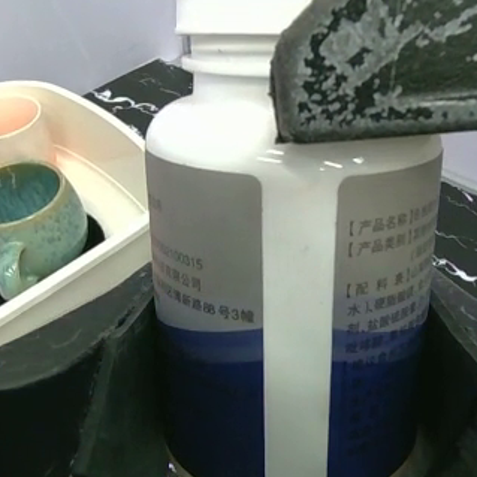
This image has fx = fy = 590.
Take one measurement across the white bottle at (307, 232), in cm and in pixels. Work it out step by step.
Physical size ≈ 4.5 cm
Edges: (151, 232), (432, 232)
Size in pixels = 432 − 151 = 281 px
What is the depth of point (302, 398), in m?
0.088
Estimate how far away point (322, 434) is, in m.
0.090
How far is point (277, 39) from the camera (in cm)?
7.9
